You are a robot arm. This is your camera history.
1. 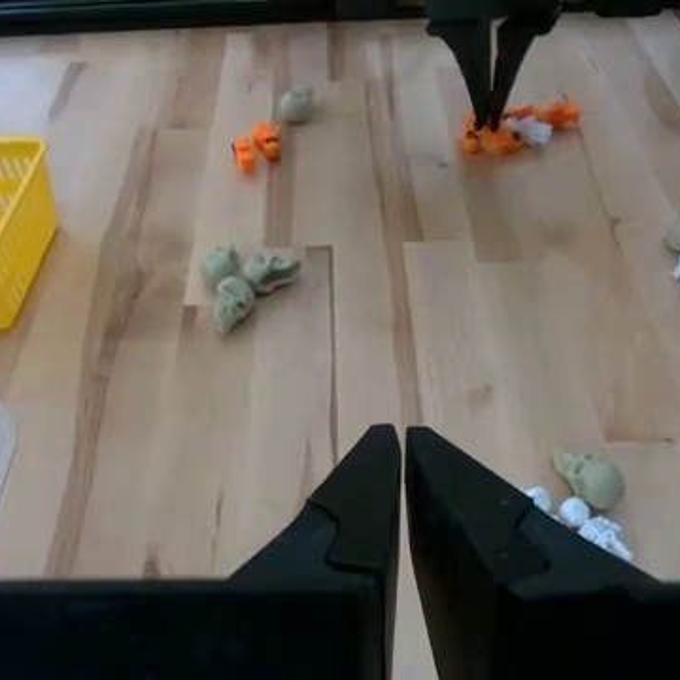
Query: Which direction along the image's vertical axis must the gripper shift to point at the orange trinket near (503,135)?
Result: Up.
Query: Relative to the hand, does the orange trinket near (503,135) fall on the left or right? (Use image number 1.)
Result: Right.
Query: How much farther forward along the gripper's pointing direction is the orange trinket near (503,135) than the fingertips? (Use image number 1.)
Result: 35.7 cm.
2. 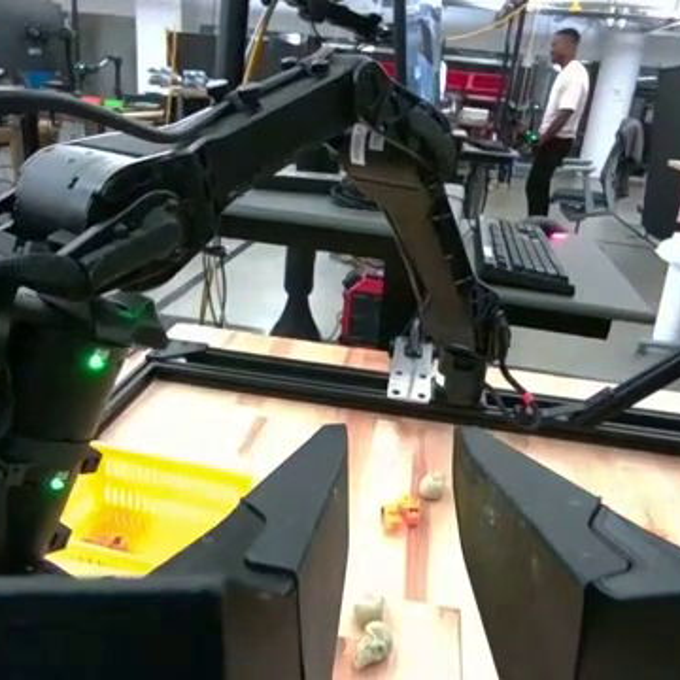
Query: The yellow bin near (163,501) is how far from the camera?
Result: 49.9 cm.
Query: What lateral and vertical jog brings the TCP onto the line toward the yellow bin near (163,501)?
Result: Left: 16.2 cm, then down: 23.4 cm.
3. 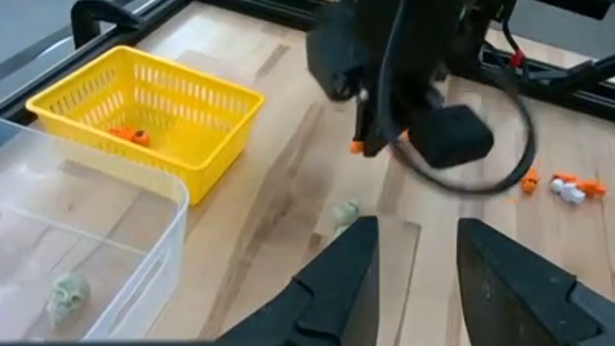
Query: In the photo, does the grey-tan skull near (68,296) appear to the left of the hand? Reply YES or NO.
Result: YES.
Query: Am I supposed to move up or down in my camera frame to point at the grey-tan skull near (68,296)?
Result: Down.
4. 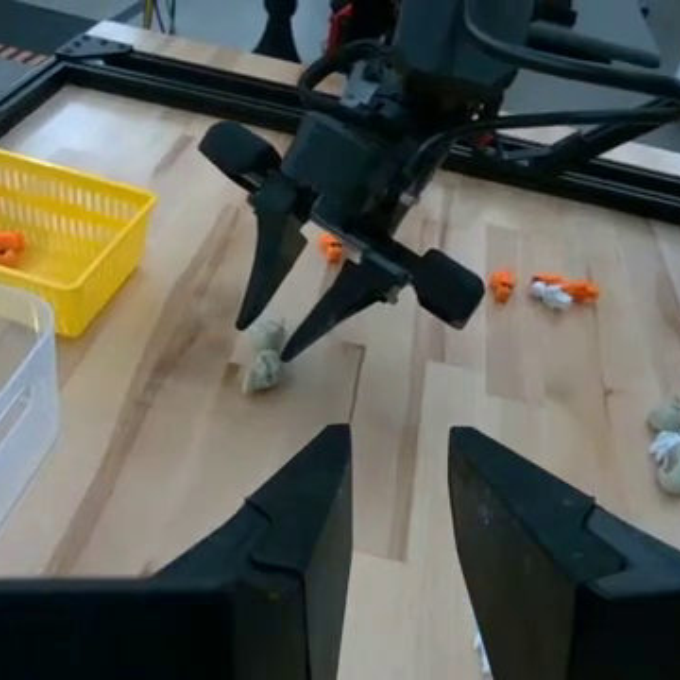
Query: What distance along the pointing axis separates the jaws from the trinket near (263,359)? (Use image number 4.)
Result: 26.7 cm.
